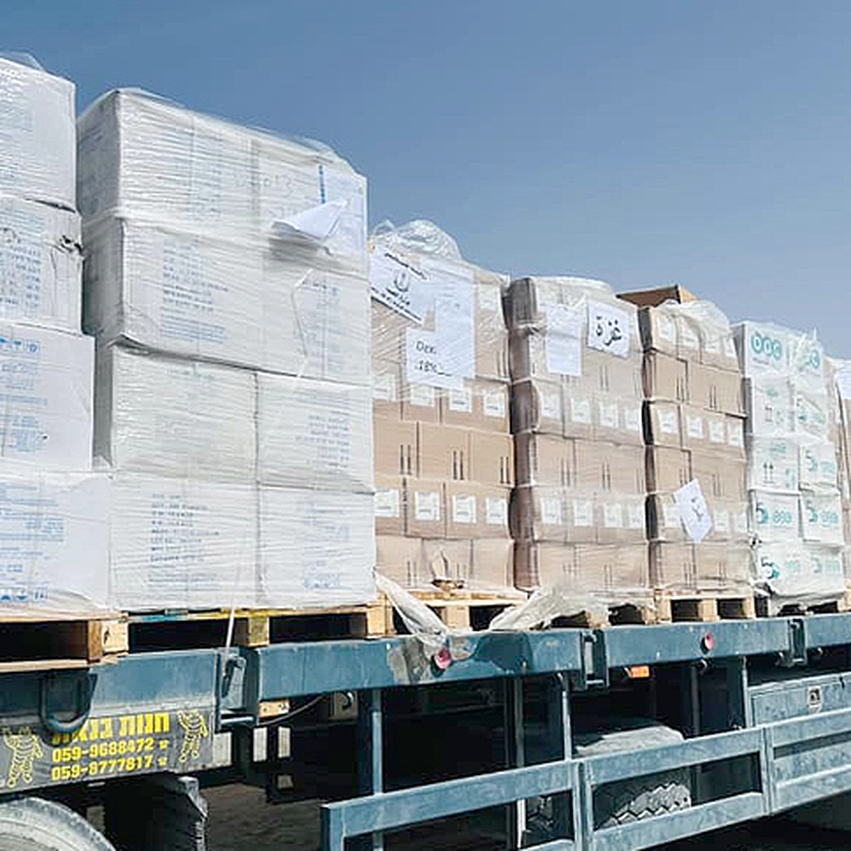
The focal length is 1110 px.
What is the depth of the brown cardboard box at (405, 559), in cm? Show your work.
Endpoints: (408, 537), (408, 589)
Real span ≈ 20.5 cm
Span in pixels = 589 - 537 = 52 px
Depth = focal length · real span / span in pixels = 1110 · 20.5 / 52 = 437.6 cm
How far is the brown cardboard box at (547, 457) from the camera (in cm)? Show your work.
Endpoints: (515, 463), (573, 463)
Real span ≈ 26.1 cm
Span in pixels = 573 - 515 = 58 px
Depth = focal length · real span / span in pixels = 1110 · 26.1 / 58 = 499.5 cm
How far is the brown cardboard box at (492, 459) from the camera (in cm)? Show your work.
Endpoints: (491, 432), (491, 485)
Real span ≈ 23.0 cm
Span in pixels = 485 - 432 = 53 px
Depth = focal length · real span / span in pixels = 1110 · 23.0 / 53 = 481.7 cm
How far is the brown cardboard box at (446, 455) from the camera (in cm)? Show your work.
Endpoints: (444, 425), (444, 480)
Real span ≈ 22.6 cm
Span in pixels = 480 - 425 = 55 px
Depth = focal length · real span / span in pixels = 1110 · 22.6 / 55 = 456.1 cm
